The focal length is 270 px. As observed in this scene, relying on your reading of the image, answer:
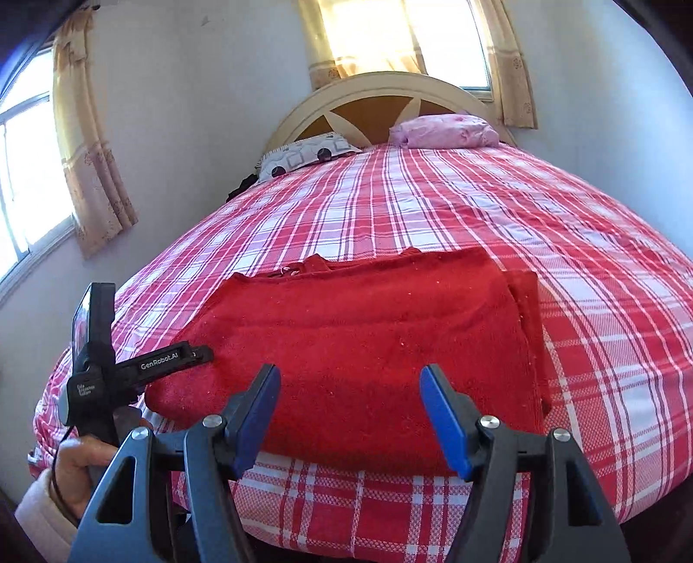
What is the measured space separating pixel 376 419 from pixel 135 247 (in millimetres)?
1736

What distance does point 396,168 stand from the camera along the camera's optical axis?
34.56 inches

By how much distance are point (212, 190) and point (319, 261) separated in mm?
1942

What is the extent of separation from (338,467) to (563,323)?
0.238 meters

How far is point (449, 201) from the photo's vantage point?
0.513 meters

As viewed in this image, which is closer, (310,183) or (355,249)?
(355,249)

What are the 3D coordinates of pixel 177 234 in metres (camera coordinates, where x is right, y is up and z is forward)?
(-1.205, 0.452, 1.560)

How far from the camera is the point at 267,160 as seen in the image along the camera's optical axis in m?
1.390

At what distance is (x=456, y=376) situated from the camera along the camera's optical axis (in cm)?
17.5

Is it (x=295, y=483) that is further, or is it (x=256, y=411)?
(x=295, y=483)

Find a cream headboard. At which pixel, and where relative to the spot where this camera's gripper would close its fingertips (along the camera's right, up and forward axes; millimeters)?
(382, 99), offset (215, 1351, 1270)

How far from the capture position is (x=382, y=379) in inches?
7.39

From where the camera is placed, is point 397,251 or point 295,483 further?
point 397,251

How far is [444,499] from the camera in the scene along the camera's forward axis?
0.125m

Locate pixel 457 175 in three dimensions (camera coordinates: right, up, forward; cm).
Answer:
(31.9, 36.5, 68.7)

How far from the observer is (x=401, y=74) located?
49.73 inches

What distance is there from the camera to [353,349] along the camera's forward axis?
0.221 m

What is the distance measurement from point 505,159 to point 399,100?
0.966 meters

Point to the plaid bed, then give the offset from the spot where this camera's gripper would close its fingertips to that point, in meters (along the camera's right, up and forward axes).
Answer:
[477, 208], offset (0.250, 0.214, 0.333)

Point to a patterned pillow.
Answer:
(303, 155)

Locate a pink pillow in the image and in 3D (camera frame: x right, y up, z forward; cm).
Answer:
[446,127], at (51.0, 90.0, 112.8)
